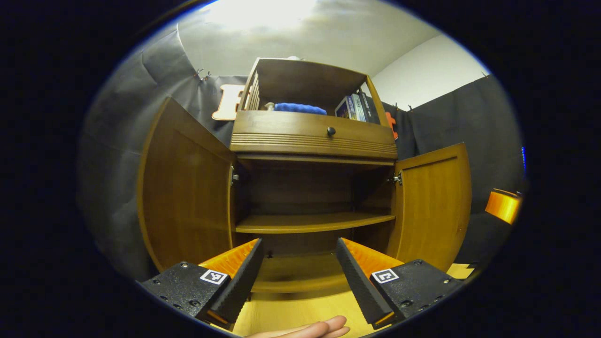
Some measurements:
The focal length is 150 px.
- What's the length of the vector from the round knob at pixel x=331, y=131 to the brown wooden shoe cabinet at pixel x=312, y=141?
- Around 6.5 centimetres, point to point.
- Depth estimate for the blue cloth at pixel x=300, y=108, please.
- Roughly 45.5 centimetres from the viewpoint.
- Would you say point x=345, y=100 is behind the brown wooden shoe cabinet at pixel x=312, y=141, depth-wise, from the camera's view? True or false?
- True.
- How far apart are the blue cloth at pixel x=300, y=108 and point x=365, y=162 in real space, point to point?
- Roughly 28.4 centimetres.
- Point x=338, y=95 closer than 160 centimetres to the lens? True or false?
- True.
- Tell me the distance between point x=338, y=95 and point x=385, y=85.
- Roughly 136.6 centimetres in a straight line.
